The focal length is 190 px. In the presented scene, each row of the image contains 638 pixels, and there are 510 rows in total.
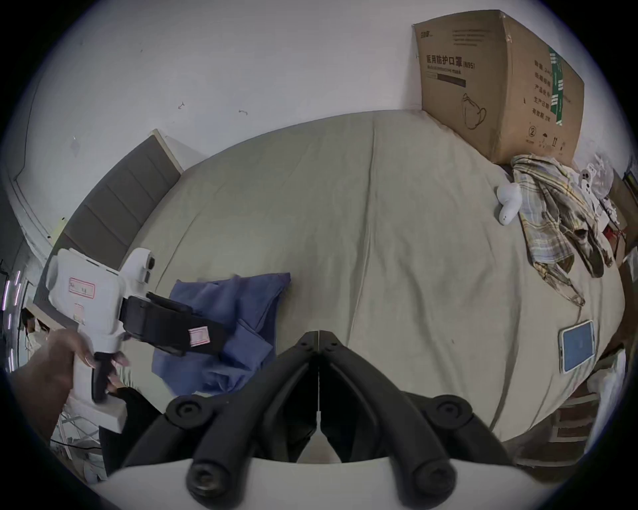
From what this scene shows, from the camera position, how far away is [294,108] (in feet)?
2.494

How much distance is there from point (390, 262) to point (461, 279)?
0.112 metres

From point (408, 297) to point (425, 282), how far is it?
3.4 cm

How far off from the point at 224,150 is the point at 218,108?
25.6cm

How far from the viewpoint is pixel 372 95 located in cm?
68.8

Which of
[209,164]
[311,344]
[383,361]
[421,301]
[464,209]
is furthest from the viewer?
[209,164]

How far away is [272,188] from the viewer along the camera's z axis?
1.494 feet

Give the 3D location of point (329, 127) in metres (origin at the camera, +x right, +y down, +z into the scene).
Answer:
(0.045, -0.520, 0.658)

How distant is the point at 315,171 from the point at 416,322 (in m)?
0.411

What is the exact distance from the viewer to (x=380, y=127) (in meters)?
0.569

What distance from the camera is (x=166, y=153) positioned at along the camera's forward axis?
0.826 metres

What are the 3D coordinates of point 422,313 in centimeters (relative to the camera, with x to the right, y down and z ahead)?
(13.1, 7.4, 21.0)

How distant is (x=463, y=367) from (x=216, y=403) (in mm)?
250

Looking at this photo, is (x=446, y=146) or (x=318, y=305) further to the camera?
(x=446, y=146)

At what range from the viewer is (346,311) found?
237 mm

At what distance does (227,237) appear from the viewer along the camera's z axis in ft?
1.270

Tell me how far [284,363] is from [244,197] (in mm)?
486

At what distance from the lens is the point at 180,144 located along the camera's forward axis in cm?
84.8

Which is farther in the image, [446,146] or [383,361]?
[446,146]

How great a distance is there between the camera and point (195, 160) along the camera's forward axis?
3.134ft

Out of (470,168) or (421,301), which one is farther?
(470,168)

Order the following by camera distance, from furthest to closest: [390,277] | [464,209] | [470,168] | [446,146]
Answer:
[446,146] → [470,168] → [464,209] → [390,277]

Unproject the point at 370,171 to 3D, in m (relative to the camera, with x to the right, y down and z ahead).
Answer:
(0.120, -0.195, 0.402)
